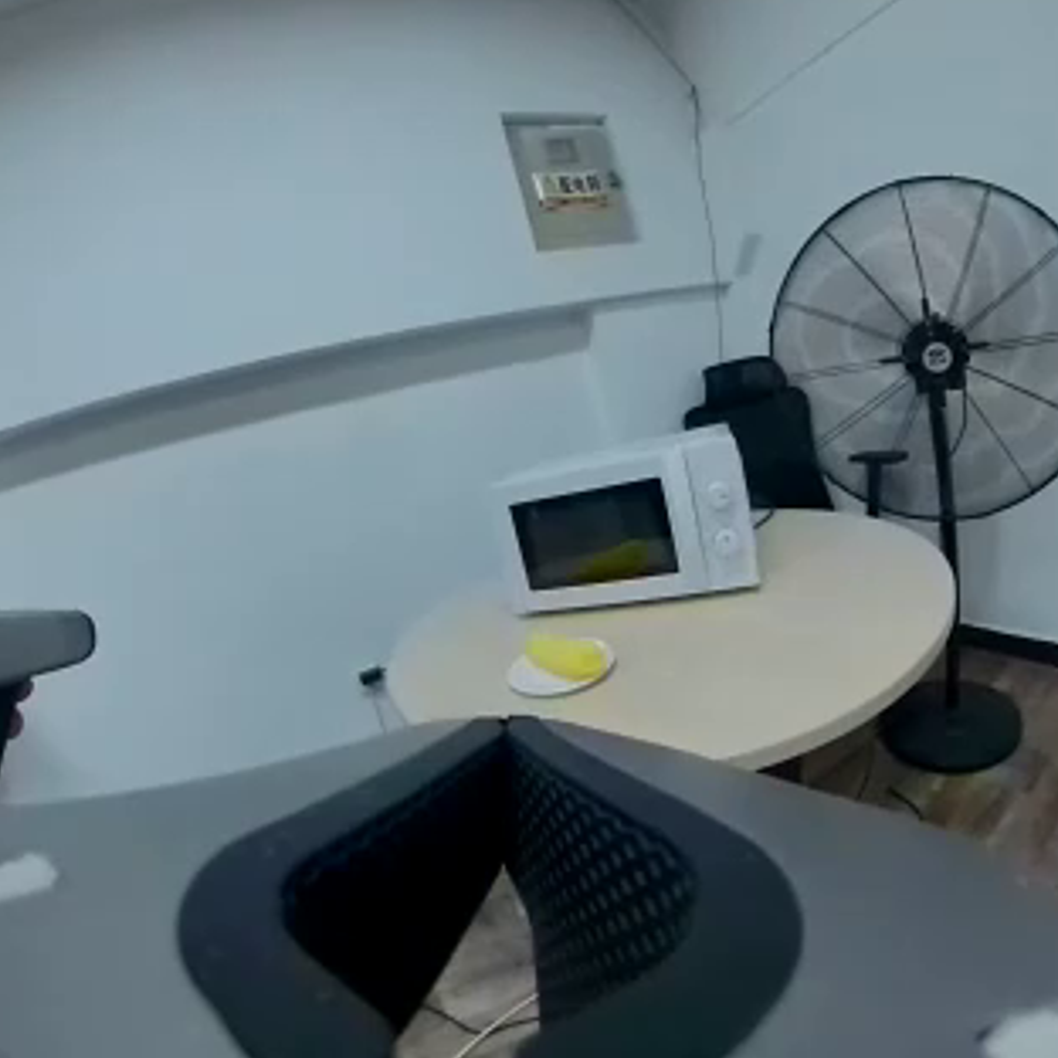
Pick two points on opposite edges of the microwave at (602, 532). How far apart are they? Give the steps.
Real size ≈ 42.2 cm
Opposite edges: (504, 552), (747, 503)
Size in the image = √((747 − 504)² + (552 − 503)²) = 248 px
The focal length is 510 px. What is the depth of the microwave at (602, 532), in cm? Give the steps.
Distance = focal length × real size / size in the image = 510 × 42.2 / 248 = 86.8 cm
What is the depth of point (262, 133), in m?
1.37
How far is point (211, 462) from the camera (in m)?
1.49
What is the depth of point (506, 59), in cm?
163.8
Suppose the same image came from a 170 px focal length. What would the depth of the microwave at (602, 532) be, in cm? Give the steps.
Distance = focal length × real size / size in the image = 170 × 42.2 / 248 = 28.9 cm
